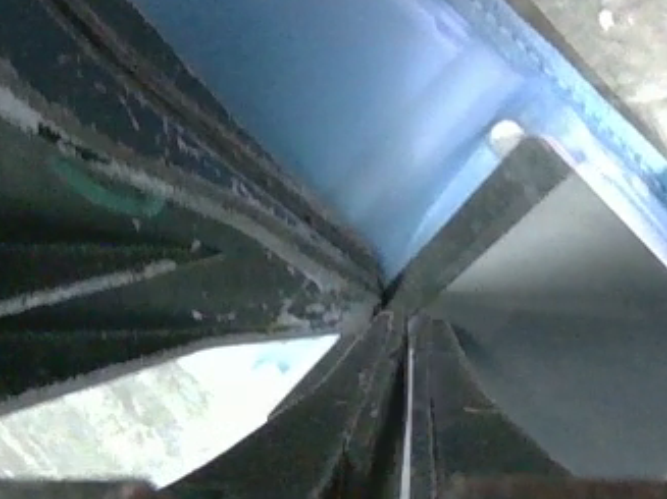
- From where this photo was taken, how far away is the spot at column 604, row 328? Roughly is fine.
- 141 mm.
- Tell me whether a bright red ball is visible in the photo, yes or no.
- No, there isn't one.
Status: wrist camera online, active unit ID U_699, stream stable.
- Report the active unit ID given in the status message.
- U_699
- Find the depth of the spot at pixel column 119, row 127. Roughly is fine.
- 106 mm.
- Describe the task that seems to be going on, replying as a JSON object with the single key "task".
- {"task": "gripping or handling a flat grey sheet-like item next to a blue surface"}
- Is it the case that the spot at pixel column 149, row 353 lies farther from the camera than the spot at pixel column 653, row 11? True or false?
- True.
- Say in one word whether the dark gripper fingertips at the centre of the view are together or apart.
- Together
